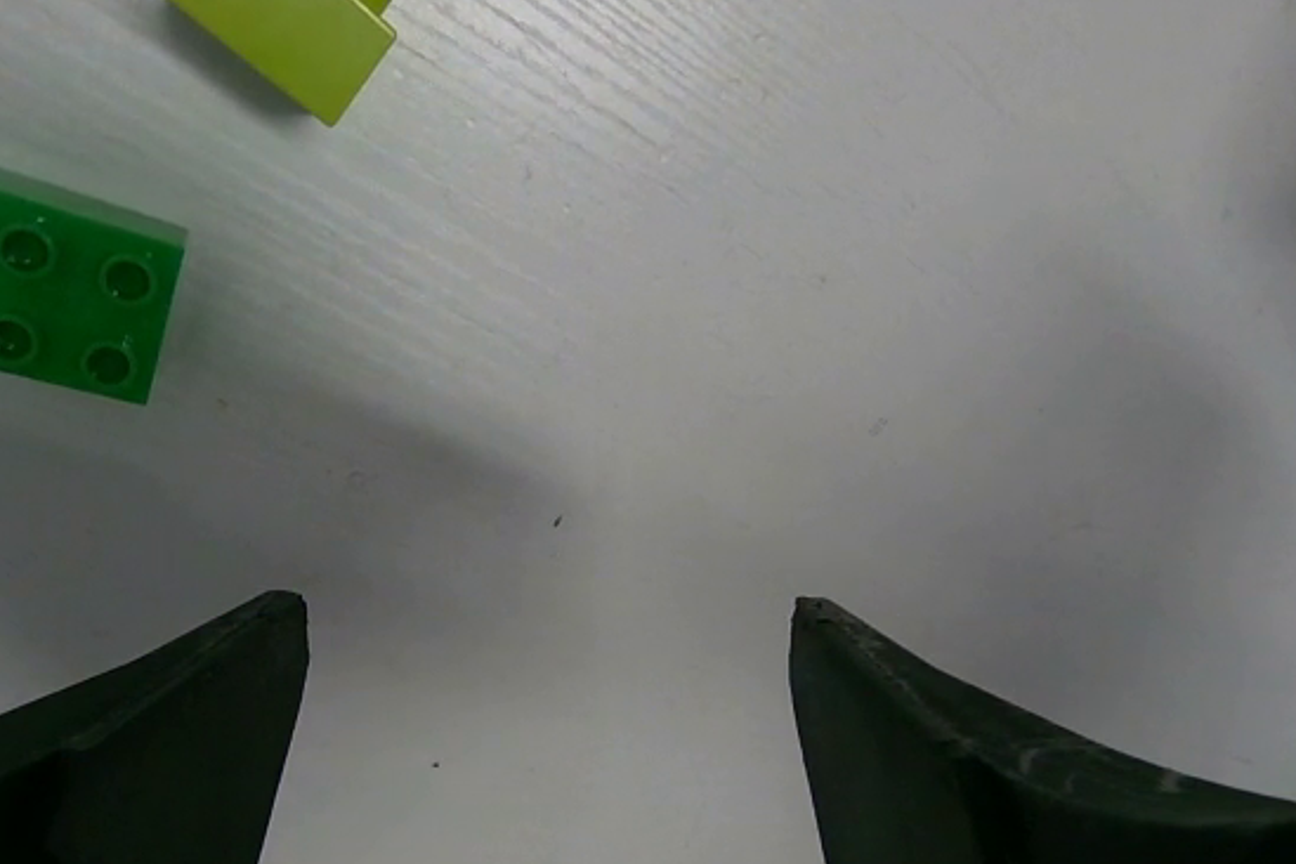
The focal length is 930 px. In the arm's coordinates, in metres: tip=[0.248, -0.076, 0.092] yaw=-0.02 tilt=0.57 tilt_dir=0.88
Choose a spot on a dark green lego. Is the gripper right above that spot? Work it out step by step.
Dark green lego: pixel (24, 277)
Going straight down, the gripper lands at: (431, 444)
Offset right in the picture ≈ -0.072 m
Offset up in the picture ≈ 0.049 m
Picture right, in the arm's axes = (cos(yaw), sin(yaw)) = (cos(-0.02), sin(-0.02)) = (1.000, -0.020)
Picture up, in the arm's axes = (-sin(yaw), cos(yaw)) = (0.020, 1.000)
Move = offset right × picture right + offset up × picture up = -0.072 × (1.000, -0.020) + 0.049 × (0.020, 1.000) = (-0.071, 0.050) m
Target = tip + move = (0.248, -0.076) + (-0.071, 0.050) = (0.177, -0.026) m
Length of the move = √((-0.071)² + 0.050²) = 0.087 m
Lined up (within 0.02 m)? 0.087 ≥ 0.02, so no
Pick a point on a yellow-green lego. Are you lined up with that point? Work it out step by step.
Yellow-green lego: pixel (298, 17)
Going straight down, the gripper lands at: (431, 444)
Offset right in the picture ≈ -0.023 m
Offset up in the picture ≈ 0.088 m
Picture right, in the arm's axes = (cos(yaw), sin(yaw)) = (cos(-0.02), sin(-0.02)) = (1.000, -0.020)
Picture up, in the arm's axes = (-sin(yaw), cos(yaw)) = (0.020, 1.000)
Move = offset right × picture right + offset up × picture up = -0.023 × (1.000, -0.020) + 0.088 × (0.020, 1.000) = (-0.021, 0.088) m
Target = tip + move = (0.248, -0.076) + (-0.021, 0.088) = (0.227, 0.012) m
Length of the move = √((-0.021)² + 0.088²) = 0.090 m
Lined up (within 0.02 m)? 0.090 ≥ 0.02, so no
